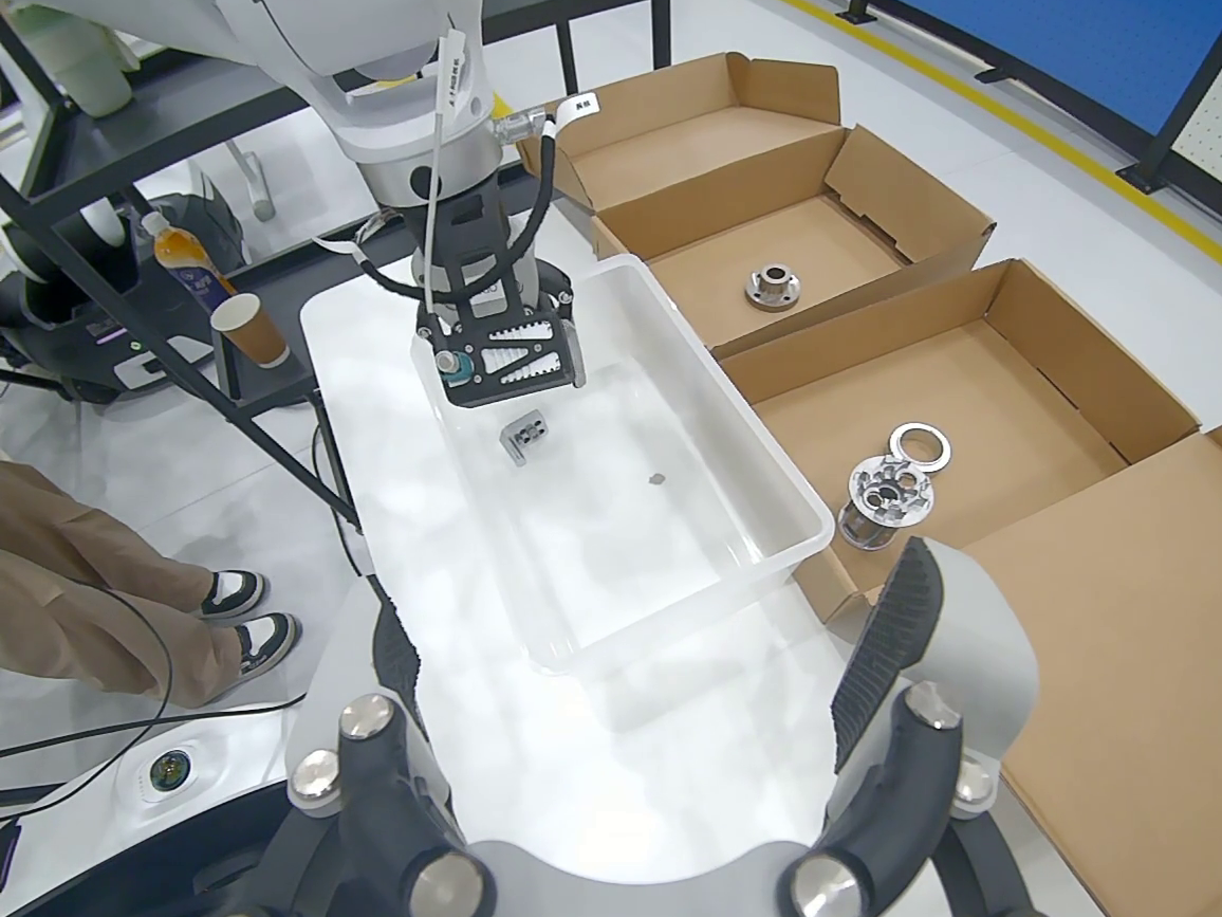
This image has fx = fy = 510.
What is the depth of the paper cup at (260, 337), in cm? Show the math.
Actual size ≈ 14.6 cm
Endpoints: (225, 302), (283, 360)
Apparent size = sqrt((283 - 225)^2 + (360 - 302)^2) = 82 px
Distance = focal length * actual size / apparent size = 510 * 14.6 / 82 = 90.8 cm
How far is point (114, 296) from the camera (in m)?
0.617
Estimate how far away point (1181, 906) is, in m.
0.205
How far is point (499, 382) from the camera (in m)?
0.264
